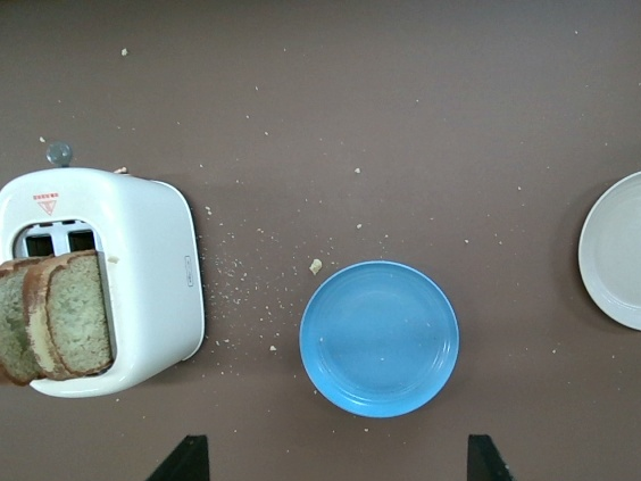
1. Is a right pan the correct fix for the toaster being off-centre?
no
2. If the picture stays fixed, which way must the frame move to put the toaster in the centre, right or left?
left
